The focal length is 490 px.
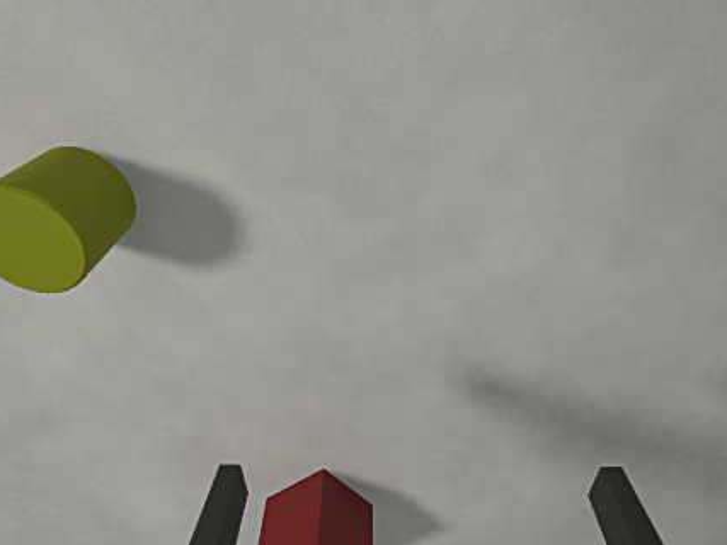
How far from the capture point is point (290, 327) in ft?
0.58

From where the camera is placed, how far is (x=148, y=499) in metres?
0.23

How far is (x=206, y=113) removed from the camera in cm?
14.1

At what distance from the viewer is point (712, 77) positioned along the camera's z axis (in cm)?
13.5

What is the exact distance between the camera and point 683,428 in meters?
0.20

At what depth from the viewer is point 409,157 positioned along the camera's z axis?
5.75 inches

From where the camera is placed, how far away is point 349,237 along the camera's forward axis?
15.9cm

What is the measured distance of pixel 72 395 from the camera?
194 millimetres

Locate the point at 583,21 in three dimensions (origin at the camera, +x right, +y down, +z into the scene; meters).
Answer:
(0.055, -0.062, 0.129)

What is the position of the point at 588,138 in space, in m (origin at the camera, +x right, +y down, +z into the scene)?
(0.064, -0.038, 0.143)
